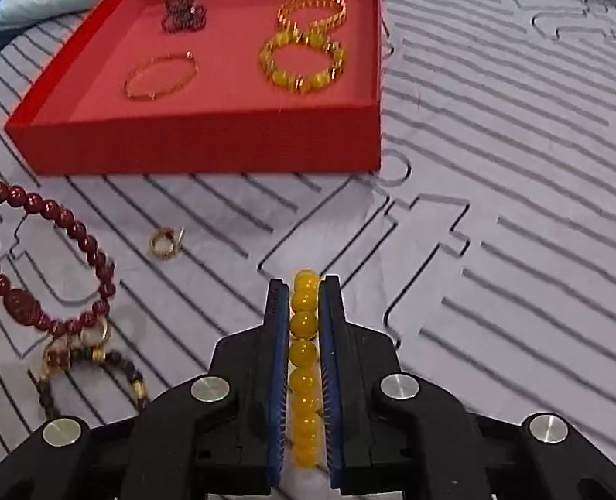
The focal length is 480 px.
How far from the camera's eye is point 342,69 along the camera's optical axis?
314 millimetres

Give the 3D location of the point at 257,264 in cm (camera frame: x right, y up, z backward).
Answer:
(-2.5, -0.7, -24.2)

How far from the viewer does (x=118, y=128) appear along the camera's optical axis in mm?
250

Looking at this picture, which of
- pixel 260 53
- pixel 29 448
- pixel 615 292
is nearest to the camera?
pixel 29 448

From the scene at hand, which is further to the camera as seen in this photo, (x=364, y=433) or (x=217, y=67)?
(x=217, y=67)

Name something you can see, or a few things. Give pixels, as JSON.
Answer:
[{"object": "dark bead bracelet", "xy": [87, 378]}, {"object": "dark red bracelet", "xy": [48, 261]}]

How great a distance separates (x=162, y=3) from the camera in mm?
417

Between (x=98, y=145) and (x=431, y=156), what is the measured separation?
0.197 metres

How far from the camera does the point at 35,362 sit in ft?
0.734

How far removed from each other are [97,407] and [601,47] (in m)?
0.423

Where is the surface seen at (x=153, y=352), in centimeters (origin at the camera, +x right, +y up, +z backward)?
(-7.4, -5.1, -22.2)

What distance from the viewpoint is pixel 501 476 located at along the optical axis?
7.0cm

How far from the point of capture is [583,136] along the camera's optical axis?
258mm

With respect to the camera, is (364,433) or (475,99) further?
(475,99)

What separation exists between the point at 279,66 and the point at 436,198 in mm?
161

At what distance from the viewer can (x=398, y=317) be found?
0.710 feet

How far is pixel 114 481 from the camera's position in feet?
0.226

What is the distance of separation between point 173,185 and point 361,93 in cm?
13.4
